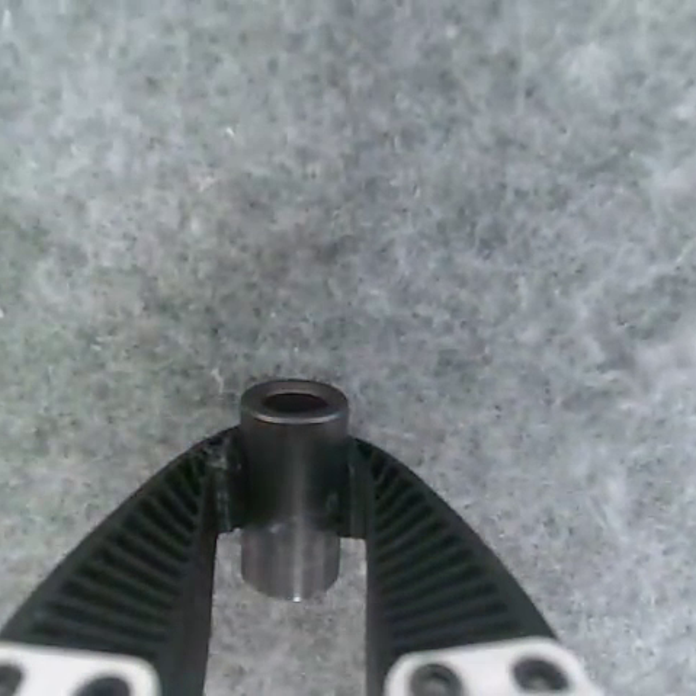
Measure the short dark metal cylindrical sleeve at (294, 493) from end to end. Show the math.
Physical size ≈ 3.9 cm
Endpoints: (294, 381), (294, 599)
Size in pixels = 599 − 381 = 218 px
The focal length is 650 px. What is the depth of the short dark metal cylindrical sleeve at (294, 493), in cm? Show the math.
Distance from the camera = focal length × physical size / size in pixels = 650 × 3.9 / 218 = 11.6 cm
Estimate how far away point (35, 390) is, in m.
0.128
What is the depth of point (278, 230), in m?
0.121
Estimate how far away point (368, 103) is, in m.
0.116
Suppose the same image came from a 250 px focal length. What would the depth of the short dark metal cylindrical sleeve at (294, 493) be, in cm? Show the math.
Distance from the camera = focal length × physical size / size in pixels = 250 × 3.9 / 218 = 4.5 cm
